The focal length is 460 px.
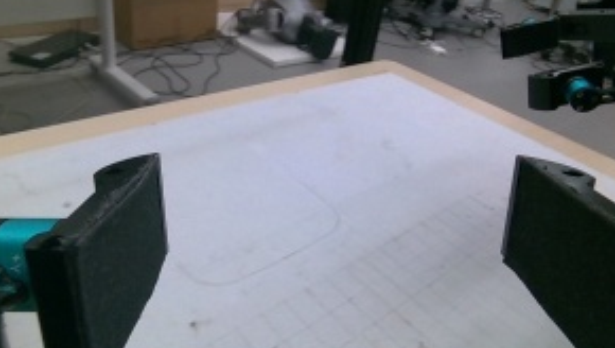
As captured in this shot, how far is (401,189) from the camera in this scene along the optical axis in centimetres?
45.0

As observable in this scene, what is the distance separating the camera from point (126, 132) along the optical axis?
46.0cm

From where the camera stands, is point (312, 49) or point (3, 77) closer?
point (3, 77)

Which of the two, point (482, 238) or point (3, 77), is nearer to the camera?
point (482, 238)

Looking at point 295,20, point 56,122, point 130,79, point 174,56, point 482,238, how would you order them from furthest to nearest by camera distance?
1. point 295,20
2. point 174,56
3. point 130,79
4. point 56,122
5. point 482,238

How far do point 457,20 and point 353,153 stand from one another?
11.413 ft

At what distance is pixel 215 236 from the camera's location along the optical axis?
356 mm

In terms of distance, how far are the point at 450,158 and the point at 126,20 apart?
2205 mm

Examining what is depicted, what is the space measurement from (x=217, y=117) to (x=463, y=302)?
0.32 m

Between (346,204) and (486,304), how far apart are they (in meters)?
0.14

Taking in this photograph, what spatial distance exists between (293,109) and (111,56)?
166.0 cm

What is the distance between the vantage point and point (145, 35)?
7.678 feet

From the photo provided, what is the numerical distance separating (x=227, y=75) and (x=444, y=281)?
2044 millimetres

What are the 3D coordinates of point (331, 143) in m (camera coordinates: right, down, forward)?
(0.026, -0.034, 0.504)

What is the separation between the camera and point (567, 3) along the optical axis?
3.71 meters

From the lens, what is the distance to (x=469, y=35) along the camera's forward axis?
366.2cm

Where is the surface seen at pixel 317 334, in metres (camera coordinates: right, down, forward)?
(0.006, 0.102, 0.296)

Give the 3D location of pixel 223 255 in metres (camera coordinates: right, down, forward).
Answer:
(-0.062, 0.060, 0.340)

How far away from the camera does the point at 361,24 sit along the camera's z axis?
60.91 inches

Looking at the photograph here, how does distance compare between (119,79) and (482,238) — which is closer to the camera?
(482,238)

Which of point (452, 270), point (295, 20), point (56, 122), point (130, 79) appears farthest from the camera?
point (295, 20)

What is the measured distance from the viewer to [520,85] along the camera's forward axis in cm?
284.6

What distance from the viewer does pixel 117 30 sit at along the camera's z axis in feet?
7.75
